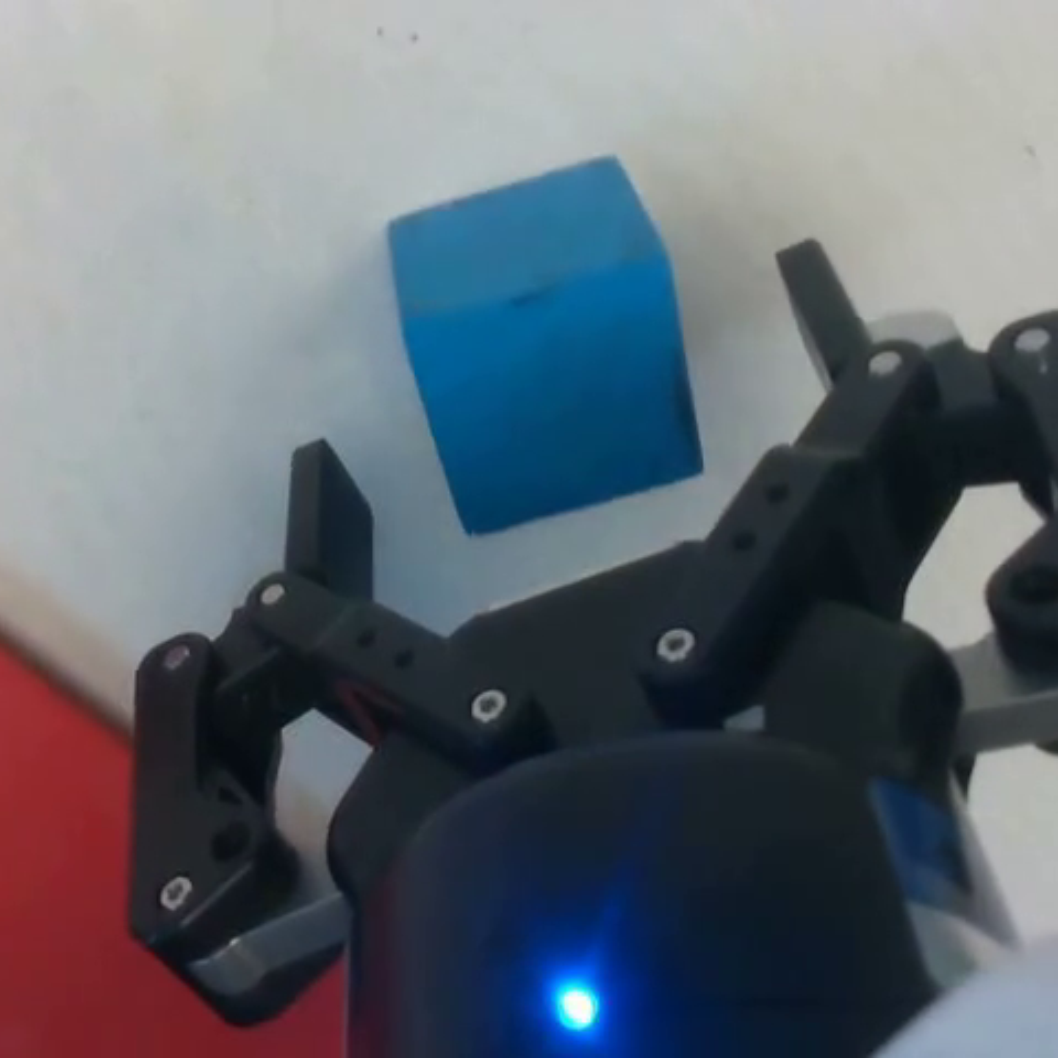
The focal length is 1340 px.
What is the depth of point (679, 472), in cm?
25.3
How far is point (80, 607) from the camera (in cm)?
33.2
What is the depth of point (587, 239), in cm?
23.9
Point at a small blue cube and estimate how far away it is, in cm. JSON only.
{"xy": [534, 285], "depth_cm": 23.2}
